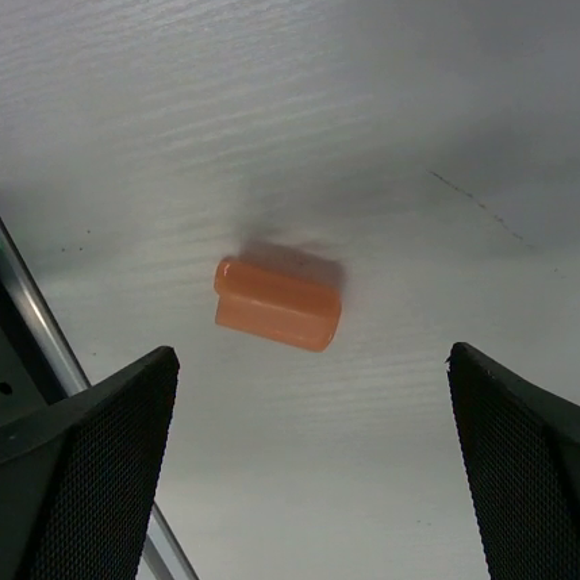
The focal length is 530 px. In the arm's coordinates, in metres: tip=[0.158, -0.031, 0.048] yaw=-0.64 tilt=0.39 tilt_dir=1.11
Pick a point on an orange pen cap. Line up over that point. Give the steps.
Orange pen cap: pixel (277, 303)
Going straight down, the gripper lands at: (316, 302)
Gap right in the image ≈ -0.013 m
Gap up in the image ≈ 0.000 m
Image right, in the arm's axes = (cos(yaw), sin(yaw)) = (cos(-0.64), sin(-0.64)) = (0.802, -0.597)
Image up, in the arm's axes = (-sin(yaw), cos(yaw)) = (0.597, 0.802)
Move = gap right * image right + gap up * image up = -0.013 * (0.802, -0.597) + 0.000 * (0.597, 0.802) = (-0.010, 0.008) m
Goal = tip + move = (0.158, -0.031) + (-0.010, 0.008) = (0.148, -0.023) m
Length of the move = sqrt((-0.010)^2 + 0.008^2) = 0.013 m
Lined up before moving (within 0.02 m)? 0.013 < 0.02, so yes
